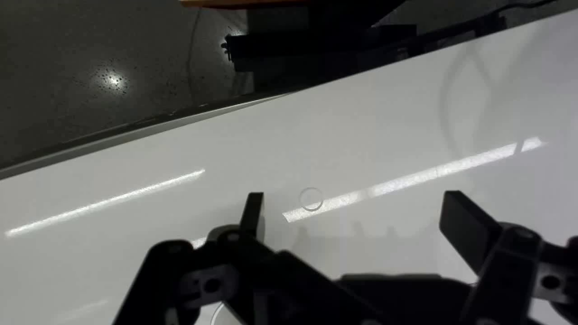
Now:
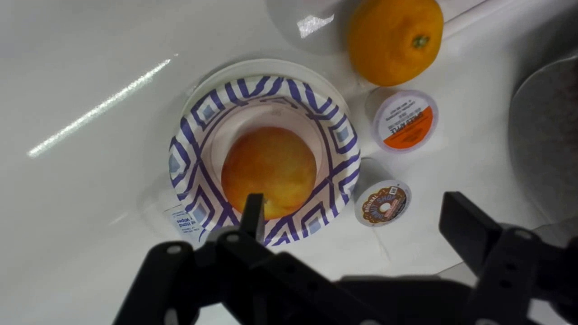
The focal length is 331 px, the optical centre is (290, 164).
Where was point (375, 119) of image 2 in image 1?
out of view
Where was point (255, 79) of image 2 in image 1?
out of view
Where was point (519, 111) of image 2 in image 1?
out of view
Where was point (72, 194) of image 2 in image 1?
out of view
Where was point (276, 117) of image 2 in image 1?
out of view
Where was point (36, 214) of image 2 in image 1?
out of view
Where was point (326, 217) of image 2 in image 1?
out of view
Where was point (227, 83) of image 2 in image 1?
out of view
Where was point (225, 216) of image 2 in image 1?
out of view
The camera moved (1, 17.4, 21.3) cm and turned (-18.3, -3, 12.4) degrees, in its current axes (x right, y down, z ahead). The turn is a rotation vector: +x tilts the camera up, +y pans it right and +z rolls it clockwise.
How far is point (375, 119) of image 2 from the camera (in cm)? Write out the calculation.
Same point in image 1: out of view, so can't triangulate
Depth ≈ 24.4 cm
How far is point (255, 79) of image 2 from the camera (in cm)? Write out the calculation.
Same point in image 1: out of view, so can't triangulate
Depth ≈ 23.0 cm
